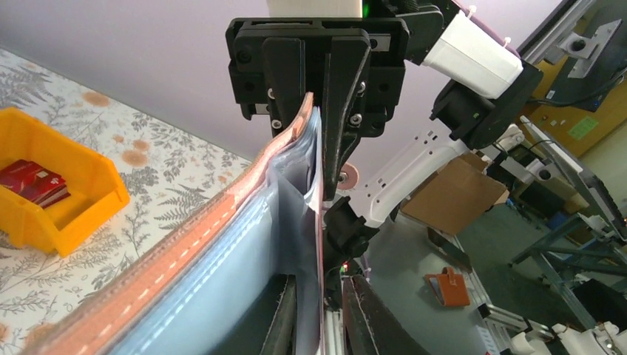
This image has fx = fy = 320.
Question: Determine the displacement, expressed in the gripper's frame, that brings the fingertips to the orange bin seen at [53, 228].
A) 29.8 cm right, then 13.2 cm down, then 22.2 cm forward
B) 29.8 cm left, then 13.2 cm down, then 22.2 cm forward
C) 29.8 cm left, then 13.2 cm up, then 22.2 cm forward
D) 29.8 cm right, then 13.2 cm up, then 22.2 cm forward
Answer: B)

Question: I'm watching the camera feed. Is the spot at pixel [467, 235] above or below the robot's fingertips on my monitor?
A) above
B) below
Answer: A)

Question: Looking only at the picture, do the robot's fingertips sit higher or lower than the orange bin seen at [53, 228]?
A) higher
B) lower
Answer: B)

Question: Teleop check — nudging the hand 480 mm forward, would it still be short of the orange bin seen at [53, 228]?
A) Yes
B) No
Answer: B)

